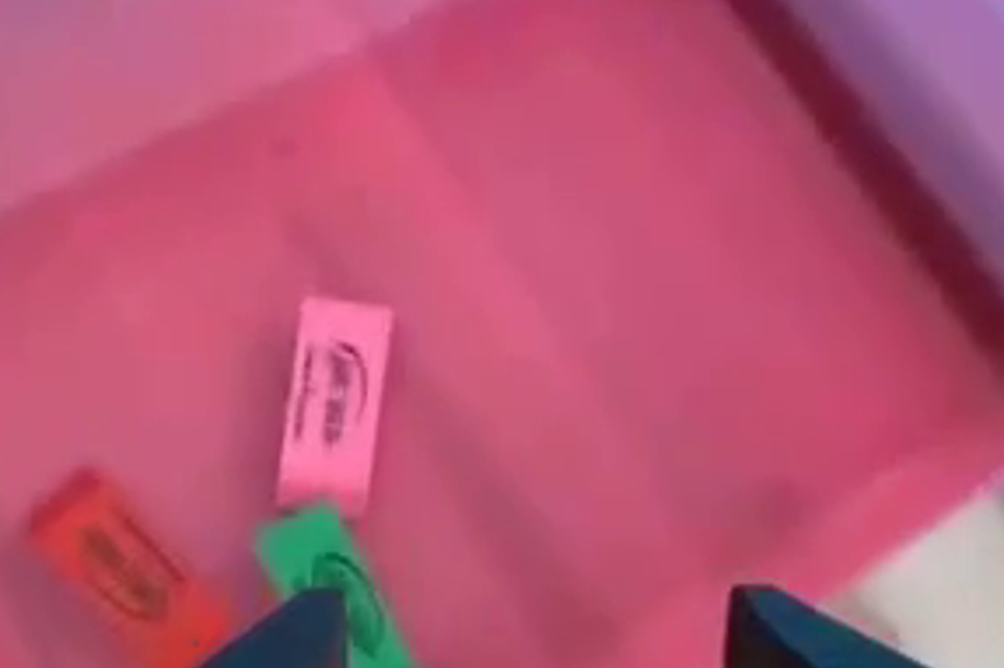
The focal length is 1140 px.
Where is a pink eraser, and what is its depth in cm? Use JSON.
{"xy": [327, 470], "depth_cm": 25.7}
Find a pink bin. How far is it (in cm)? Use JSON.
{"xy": [568, 75], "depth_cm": 30.0}
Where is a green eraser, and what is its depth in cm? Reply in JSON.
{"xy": [309, 557], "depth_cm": 25.1}
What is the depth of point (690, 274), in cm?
28.8
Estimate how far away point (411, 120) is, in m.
0.29
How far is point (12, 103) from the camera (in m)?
0.25
